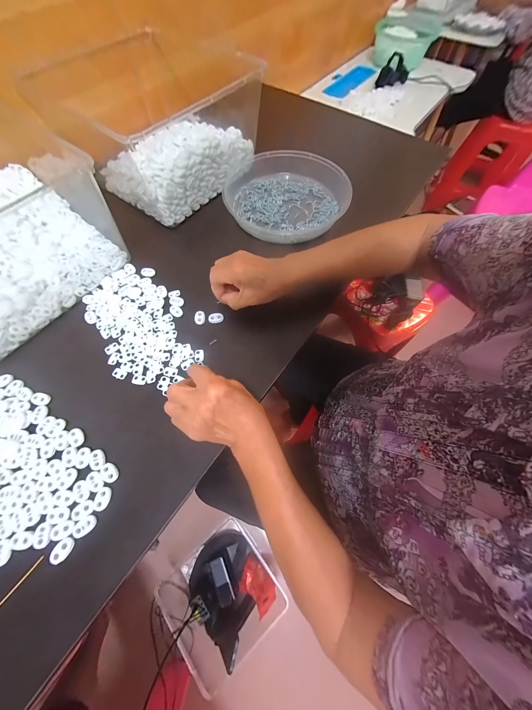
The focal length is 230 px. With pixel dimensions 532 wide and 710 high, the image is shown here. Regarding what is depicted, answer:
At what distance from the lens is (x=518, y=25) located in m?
0.946

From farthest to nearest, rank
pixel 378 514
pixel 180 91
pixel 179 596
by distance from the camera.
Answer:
pixel 179 596 → pixel 180 91 → pixel 378 514

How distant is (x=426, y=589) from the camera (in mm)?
182

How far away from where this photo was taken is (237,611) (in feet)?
2.496

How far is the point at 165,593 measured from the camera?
78.6cm

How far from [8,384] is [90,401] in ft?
0.370

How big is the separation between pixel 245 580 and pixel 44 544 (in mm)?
835

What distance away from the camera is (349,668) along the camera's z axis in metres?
0.191

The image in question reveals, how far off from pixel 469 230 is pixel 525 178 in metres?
1.335

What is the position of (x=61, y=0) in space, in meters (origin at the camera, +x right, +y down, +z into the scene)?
(-0.332, -0.575, 0.367)

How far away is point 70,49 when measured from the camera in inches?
15.97

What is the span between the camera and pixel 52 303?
1.103 feet

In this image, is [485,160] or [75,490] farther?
[485,160]

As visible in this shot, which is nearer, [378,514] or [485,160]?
[378,514]

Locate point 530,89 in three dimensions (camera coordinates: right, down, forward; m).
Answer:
(1.261, -1.263, 1.076)

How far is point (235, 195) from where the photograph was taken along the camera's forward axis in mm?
460

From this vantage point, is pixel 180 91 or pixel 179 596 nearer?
pixel 180 91

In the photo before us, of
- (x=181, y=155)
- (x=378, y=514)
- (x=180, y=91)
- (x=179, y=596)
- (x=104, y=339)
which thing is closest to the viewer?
(x=378, y=514)

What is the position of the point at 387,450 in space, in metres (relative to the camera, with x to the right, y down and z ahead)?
(0.136, 0.106, 0.253)

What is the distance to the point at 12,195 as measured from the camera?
379 millimetres

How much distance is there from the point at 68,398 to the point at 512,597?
439mm

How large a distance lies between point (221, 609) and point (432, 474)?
37.41 inches

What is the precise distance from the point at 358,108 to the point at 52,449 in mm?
1353
